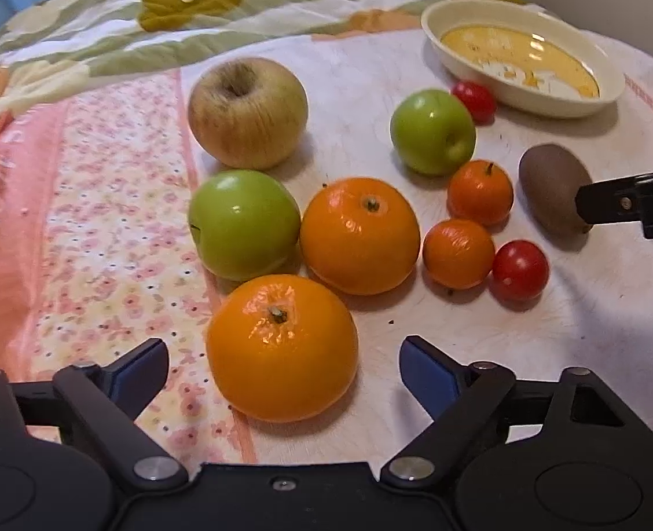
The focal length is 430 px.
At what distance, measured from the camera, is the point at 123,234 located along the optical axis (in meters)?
0.24

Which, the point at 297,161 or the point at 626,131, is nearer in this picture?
the point at 297,161

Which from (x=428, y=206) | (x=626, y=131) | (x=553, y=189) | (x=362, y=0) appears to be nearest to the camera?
(x=553, y=189)

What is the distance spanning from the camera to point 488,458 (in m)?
0.07

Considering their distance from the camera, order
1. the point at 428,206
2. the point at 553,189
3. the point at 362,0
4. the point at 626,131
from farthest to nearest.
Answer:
1. the point at 362,0
2. the point at 626,131
3. the point at 428,206
4. the point at 553,189

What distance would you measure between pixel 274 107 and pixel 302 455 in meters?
0.18

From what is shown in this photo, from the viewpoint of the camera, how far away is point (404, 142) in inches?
9.63

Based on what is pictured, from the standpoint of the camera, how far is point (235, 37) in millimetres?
728

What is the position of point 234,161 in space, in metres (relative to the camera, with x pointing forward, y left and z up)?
(0.244, 0.054, 0.061)

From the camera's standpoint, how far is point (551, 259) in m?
0.23

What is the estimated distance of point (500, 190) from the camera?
0.23 meters

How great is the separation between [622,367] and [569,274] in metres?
0.06

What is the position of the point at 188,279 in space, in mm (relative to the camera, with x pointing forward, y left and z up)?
(219, 72, -8)

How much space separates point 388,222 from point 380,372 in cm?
6.8

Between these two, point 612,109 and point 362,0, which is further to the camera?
point 362,0

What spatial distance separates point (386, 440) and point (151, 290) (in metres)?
0.14

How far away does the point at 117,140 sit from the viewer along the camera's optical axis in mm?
295

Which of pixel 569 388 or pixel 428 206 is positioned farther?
pixel 428 206

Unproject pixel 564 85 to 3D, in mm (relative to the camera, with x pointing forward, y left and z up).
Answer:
(330, -224, 161)

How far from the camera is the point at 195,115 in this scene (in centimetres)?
23.1

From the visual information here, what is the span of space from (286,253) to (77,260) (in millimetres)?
128

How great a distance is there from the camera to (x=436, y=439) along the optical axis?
7.3 centimetres

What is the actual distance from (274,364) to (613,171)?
0.962 feet
